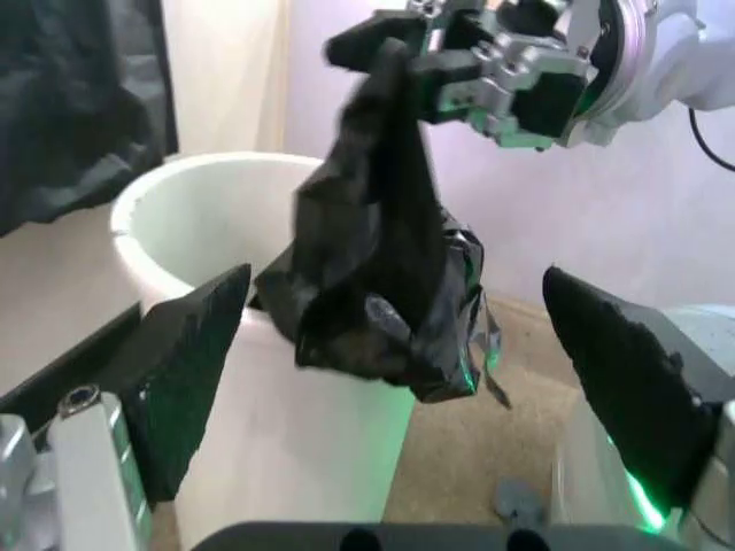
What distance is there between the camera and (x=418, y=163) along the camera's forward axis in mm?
150

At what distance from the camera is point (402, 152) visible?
14.8 centimetres

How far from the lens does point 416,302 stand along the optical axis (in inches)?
6.49

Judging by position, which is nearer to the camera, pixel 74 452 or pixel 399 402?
pixel 74 452

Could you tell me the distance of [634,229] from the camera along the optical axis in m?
0.72

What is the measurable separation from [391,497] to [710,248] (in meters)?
0.70

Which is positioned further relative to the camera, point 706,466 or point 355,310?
point 355,310

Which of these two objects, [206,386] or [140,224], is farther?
[140,224]

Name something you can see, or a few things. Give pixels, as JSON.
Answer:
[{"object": "garbage bag", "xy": [386, 258]}]

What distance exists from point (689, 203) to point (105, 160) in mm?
907

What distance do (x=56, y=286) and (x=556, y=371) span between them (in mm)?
770

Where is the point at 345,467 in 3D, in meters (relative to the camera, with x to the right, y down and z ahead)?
(-0.015, 0.096, 0.251)

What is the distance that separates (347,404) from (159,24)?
42.8 centimetres

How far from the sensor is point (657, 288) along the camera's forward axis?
0.74 metres

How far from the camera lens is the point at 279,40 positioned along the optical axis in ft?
2.57

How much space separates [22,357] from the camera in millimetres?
403

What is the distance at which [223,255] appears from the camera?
14.85 inches

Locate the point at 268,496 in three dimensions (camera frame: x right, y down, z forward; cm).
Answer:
(-6.6, 11.0, 25.0)
